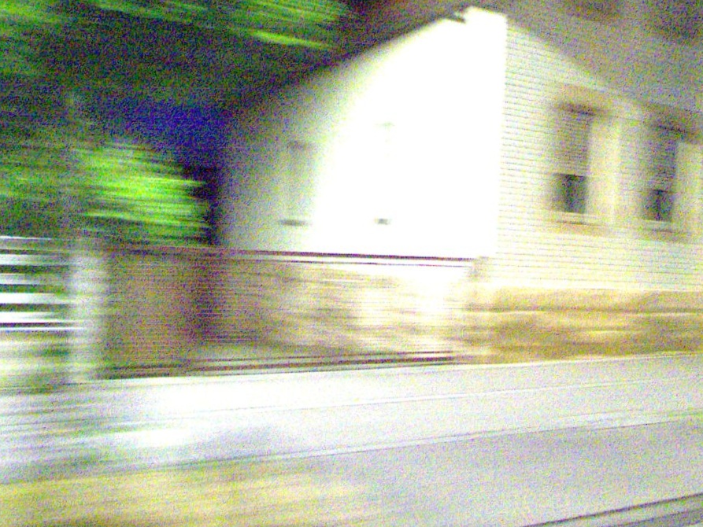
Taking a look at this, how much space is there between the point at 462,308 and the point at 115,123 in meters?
6.41

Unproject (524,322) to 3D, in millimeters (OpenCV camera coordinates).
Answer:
(2360, 769, 10349)

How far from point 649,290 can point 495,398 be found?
16.2 feet

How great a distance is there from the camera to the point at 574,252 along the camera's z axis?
10.8m

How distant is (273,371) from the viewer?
8.55 meters

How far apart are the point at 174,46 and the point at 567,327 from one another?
8048 millimetres

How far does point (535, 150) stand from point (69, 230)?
7.67 m

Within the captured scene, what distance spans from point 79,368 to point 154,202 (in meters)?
4.66

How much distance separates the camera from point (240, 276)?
60.1ft

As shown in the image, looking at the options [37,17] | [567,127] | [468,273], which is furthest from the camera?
[567,127]

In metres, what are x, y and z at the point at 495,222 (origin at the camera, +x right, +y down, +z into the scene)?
(1.93, -0.51, 10.16)

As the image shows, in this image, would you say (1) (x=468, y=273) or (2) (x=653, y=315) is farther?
(2) (x=653, y=315)

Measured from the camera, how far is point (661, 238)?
11619 mm

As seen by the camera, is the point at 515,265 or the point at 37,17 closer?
the point at 37,17

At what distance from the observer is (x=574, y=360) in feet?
32.8

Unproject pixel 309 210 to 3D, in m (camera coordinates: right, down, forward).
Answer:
(-0.77, -0.98, 14.92)

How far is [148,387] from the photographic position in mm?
7544

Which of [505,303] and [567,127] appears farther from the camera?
[567,127]

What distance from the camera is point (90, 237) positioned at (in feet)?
13.3

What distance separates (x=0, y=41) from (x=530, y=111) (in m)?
7.82

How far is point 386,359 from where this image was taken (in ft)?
32.7

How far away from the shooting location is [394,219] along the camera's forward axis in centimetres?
1191

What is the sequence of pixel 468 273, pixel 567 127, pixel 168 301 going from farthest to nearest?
pixel 567 127
pixel 468 273
pixel 168 301
